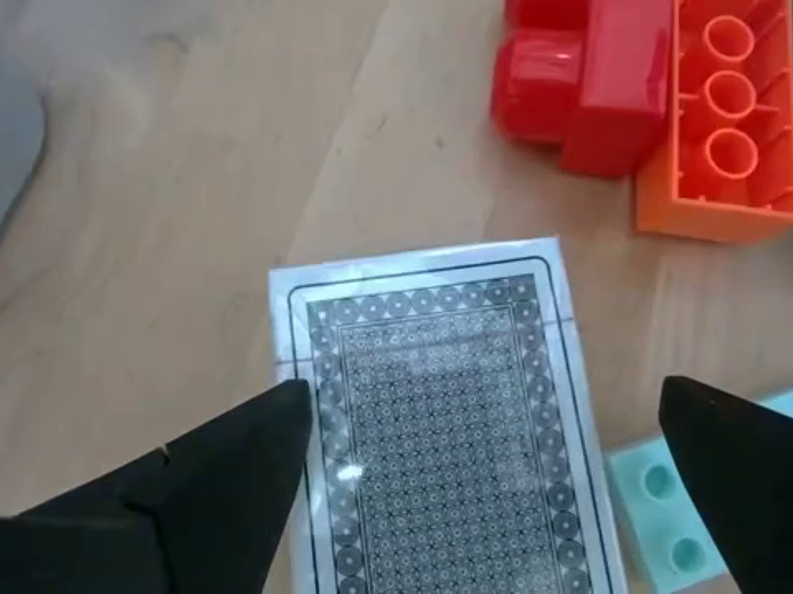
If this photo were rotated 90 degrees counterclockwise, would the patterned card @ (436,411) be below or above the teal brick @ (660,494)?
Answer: below
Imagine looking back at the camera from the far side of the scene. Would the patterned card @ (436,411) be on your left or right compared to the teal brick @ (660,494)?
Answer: right
